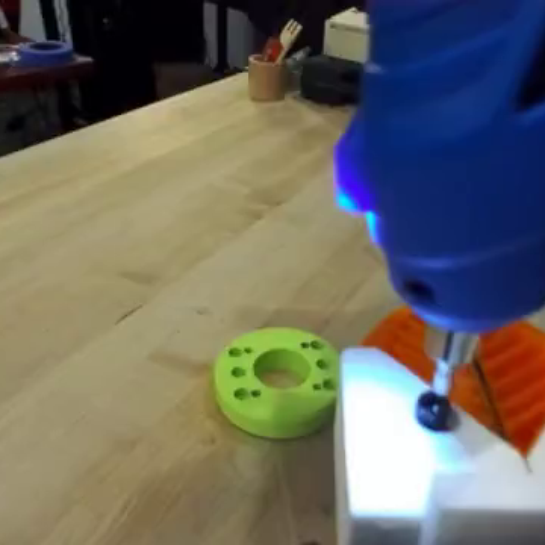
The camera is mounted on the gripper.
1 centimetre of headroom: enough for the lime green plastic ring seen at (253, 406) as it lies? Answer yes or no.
No.
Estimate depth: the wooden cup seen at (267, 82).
~84.5 centimetres.
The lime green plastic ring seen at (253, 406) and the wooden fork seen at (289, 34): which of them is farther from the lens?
The wooden fork.
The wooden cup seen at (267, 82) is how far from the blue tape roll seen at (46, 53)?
~67.2 centimetres.
